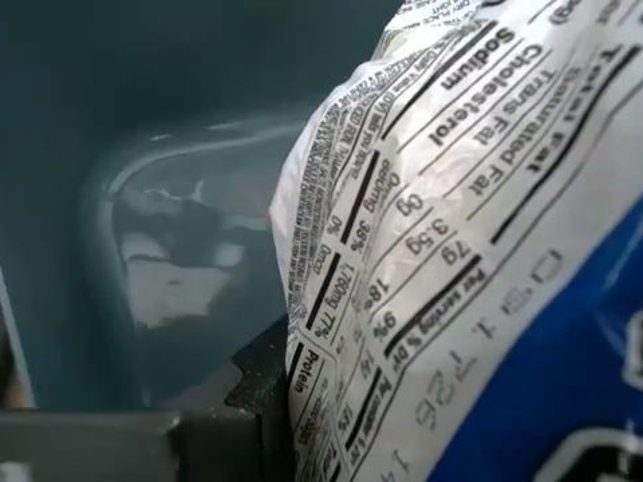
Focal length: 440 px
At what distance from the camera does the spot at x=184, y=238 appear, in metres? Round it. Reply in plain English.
Looking through the camera, the spot at x=184, y=238 is about 0.21 metres away.
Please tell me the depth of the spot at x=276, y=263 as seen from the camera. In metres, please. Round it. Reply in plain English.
From the viewpoint of this photo, the spot at x=276, y=263 is 0.22 metres away.
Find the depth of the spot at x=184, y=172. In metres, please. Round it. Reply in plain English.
The spot at x=184, y=172 appears at a camera distance of 0.21 metres.
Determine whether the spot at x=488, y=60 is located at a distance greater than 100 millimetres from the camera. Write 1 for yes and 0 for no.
0
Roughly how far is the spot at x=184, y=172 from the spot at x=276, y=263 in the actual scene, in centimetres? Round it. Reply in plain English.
From the spot at x=184, y=172 to the spot at x=276, y=263 it is 6 centimetres.
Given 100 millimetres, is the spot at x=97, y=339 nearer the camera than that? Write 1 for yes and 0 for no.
0
